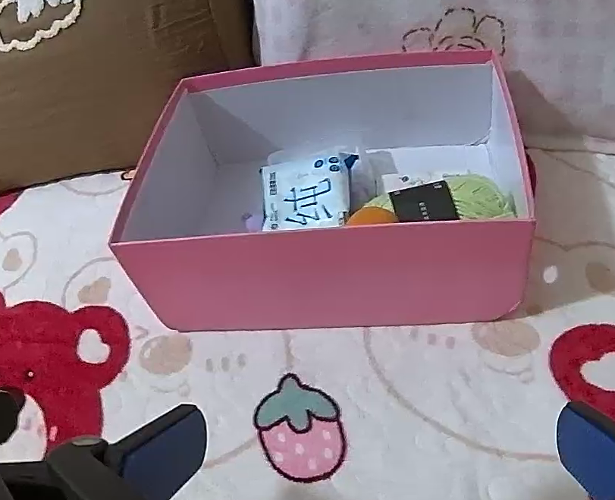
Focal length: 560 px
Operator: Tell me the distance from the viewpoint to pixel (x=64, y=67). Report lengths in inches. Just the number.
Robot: 20.3
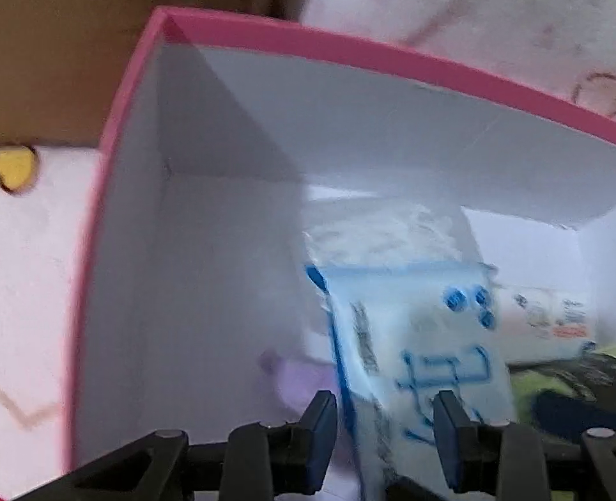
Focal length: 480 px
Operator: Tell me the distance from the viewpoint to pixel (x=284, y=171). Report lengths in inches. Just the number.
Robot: 9.6
